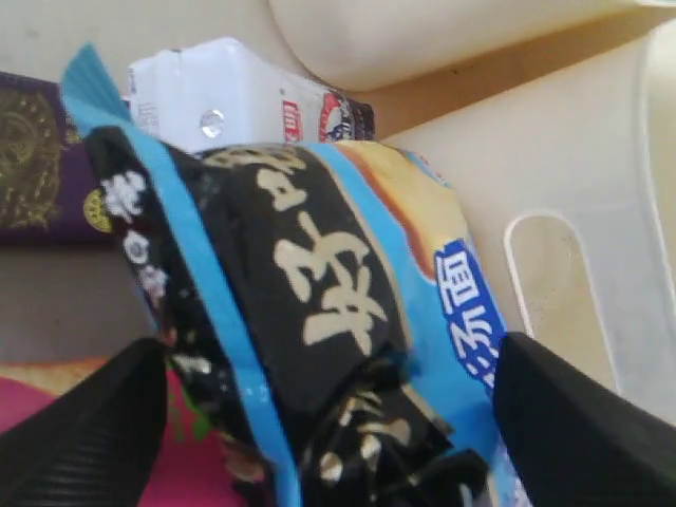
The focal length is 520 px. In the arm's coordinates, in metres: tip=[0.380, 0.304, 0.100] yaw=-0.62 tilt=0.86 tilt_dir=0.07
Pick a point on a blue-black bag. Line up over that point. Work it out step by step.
Blue-black bag: at (317, 296)
Spot straight below the gripper: (334, 371)
Error right in the image ~ -0.024 m
Error up in the image ~ 0.016 m
Image right, in the arm's axes = (cos(yaw), sin(yaw)) = (cos(-0.62), sin(-0.62)) = (0.814, -0.581)
Image up, in the arm's axes = (-sin(yaw), cos(yaw)) = (0.581, 0.814)
Move = error right * image right + error up * image up = -0.024 * (0.814, -0.581) + 0.016 * (0.581, 0.814) = (-0.010, 0.027) m
Target = tip + move = (0.380, 0.304) + (-0.010, 0.027) = (0.370, 0.331) m
Distance to move = sqrt((-0.010)**2 + 0.027**2) = 0.029 m
Lined up before moving (within 0.02 m)? 0.029 >= 0.02, so no
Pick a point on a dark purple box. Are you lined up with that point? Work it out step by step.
Dark purple box: at (32, 158)
Spot straight below the gripper: (334, 371)
Error right in the image ~ -0.049 m
Error up in the image ~ 0.056 m
Image right, in the arm's axes = (cos(yaw), sin(yaw)) = (cos(-0.62), sin(-0.62)) = (0.814, -0.581)
Image up, in the arm's axes = (-sin(yaw), cos(yaw)) = (0.581, 0.814)
Move = error right * image right + error up * image up = -0.049 * (0.814, -0.581) + 0.056 * (0.581, 0.814) = (-0.007, 0.074) m
Target = tip + move = (0.380, 0.304) + (-0.007, 0.074) = (0.373, 0.378) m
Distance to move = sqrt((-0.007)**2 + 0.074**2) = 0.074 m
Lined up (within 0.02 m)? 0.074 >= 0.02, so no
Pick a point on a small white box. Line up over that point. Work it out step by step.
Small white box: at (211, 95)
Spot straight below the gripper: (334, 371)
Error right in the image ~ -0.016 m
Error up in the image ~ 0.074 m
Image right, in the arm's axes = (cos(yaw), sin(yaw)) = (cos(-0.62), sin(-0.62)) = (0.814, -0.581)
Image up, in the arm's axes = (-sin(yaw), cos(yaw)) = (0.581, 0.814)
Move = error right * image right + error up * image up = -0.016 * (0.814, -0.581) + 0.074 * (0.581, 0.814) = (0.030, 0.070) m
Target = tip + move = (0.380, 0.304) + (0.030, 0.070) = (0.410, 0.374) m
Distance to move = sqrt(0.030**2 + 0.070**2) = 0.076 m
Lined up before moving (within 0.02 m)? 0.076 >= 0.02, so no
